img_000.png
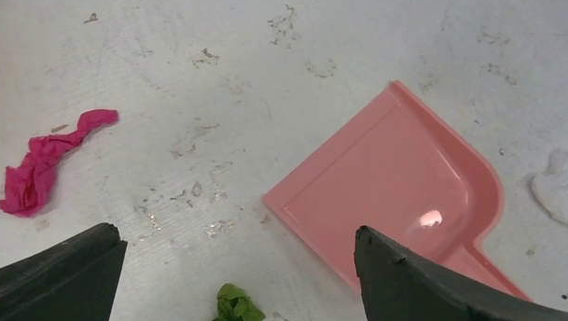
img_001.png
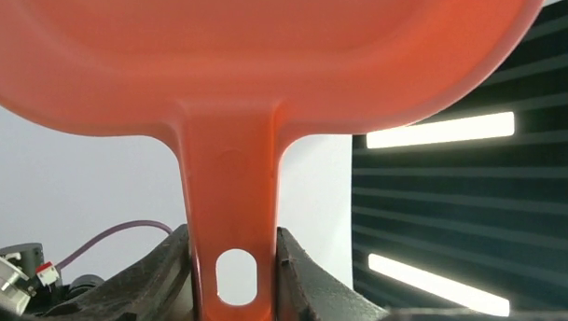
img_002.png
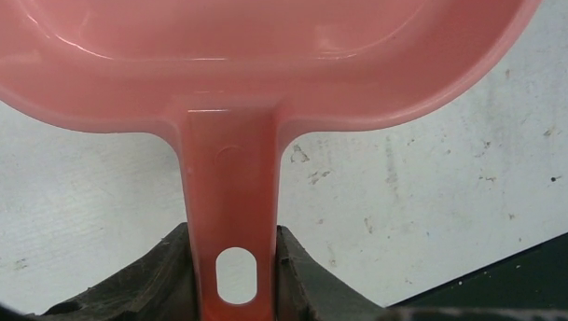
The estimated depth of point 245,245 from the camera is 0.11 m.
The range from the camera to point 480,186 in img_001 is 2.32 m.
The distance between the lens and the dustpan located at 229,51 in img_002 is 0.12 m.
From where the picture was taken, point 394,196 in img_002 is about 0.30 m away.
